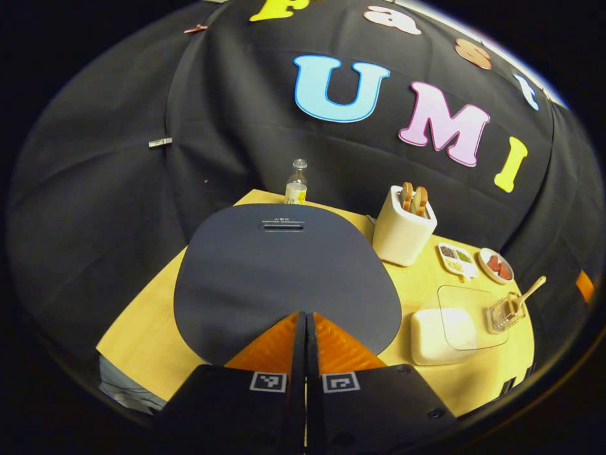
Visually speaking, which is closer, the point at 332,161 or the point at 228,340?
the point at 228,340

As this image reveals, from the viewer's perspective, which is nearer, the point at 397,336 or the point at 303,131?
the point at 397,336

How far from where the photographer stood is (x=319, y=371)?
7.2 cm

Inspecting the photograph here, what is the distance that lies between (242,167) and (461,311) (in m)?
0.879

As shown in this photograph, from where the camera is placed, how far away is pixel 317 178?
2.302 ft

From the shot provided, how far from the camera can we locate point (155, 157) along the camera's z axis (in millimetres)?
593

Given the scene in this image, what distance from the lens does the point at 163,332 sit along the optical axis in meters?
0.245

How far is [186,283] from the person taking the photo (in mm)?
158

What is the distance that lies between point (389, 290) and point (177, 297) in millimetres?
205

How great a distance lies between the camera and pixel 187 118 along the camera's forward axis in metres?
0.600

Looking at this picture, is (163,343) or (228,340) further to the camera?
(163,343)

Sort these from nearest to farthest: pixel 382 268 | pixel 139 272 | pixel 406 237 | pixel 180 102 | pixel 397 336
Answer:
pixel 382 268, pixel 397 336, pixel 406 237, pixel 180 102, pixel 139 272

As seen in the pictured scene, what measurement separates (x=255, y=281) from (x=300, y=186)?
1.466 ft

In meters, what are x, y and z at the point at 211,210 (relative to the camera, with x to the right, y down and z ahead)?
(-0.406, -0.089, 0.832)

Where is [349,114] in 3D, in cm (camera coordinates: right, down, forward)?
(15.1, -42.6, 55.7)

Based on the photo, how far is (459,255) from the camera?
1.790 feet

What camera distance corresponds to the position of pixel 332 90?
0.519 meters

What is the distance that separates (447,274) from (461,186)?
1.324 ft

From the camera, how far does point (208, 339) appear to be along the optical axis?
0.406 feet

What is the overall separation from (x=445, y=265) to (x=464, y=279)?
0.090 meters

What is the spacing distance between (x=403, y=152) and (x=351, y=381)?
720 millimetres

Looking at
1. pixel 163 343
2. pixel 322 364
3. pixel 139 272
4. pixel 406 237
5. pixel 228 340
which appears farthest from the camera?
pixel 139 272

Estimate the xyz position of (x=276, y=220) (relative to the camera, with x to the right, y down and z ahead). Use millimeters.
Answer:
(-33, -10, 243)
